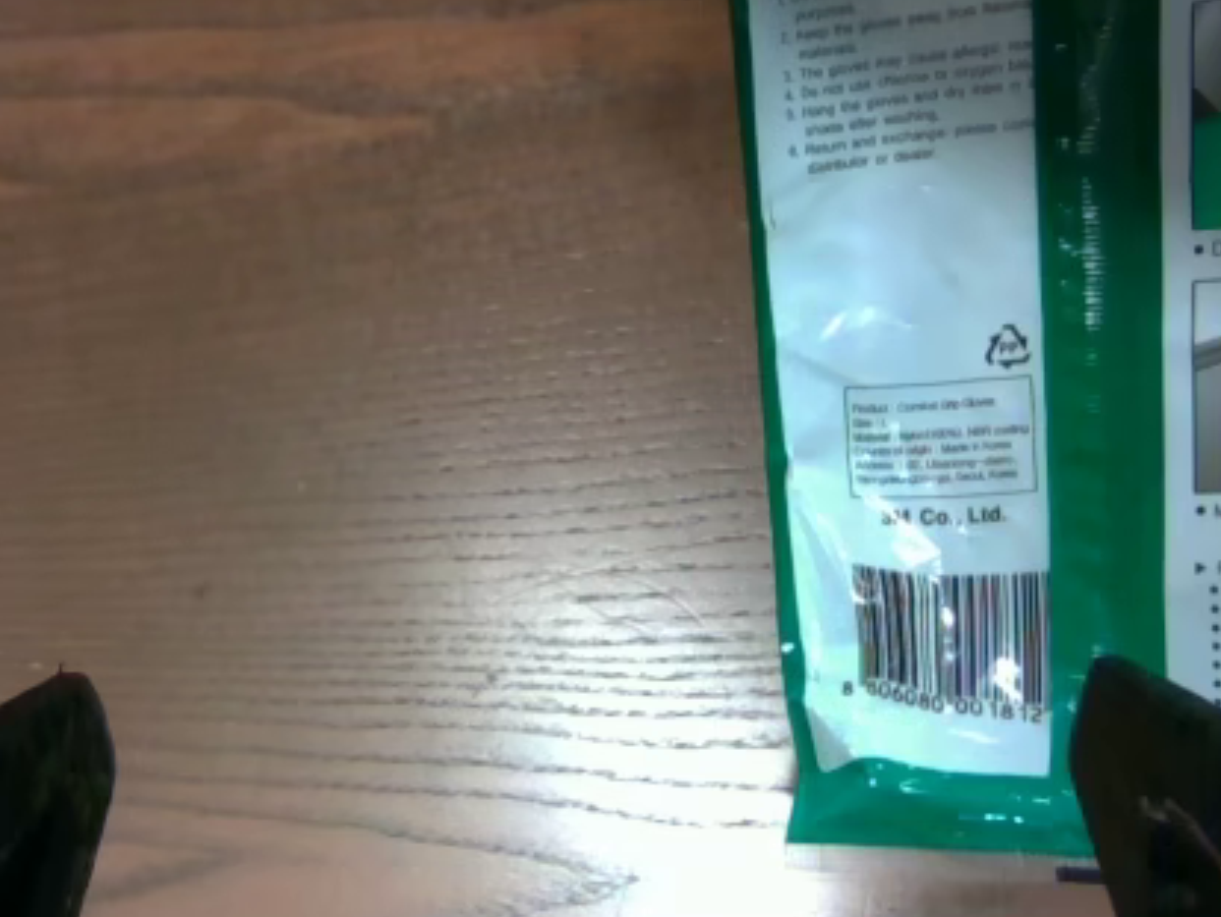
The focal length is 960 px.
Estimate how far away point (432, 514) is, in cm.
22.5
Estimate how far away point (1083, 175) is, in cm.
16.9
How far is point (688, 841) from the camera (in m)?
0.225
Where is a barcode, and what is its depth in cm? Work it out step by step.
Position in the image: (951, 629)
Edges: (860, 633), (1046, 640)
Span in pixels = sqrt((1046 - 860)**2 + (640 - 633)**2) = 186 px
Real span ~ 3.5 cm
Depth = focal length * real span / span in pixels = 960 * 3.5 / 186 = 18.1 cm
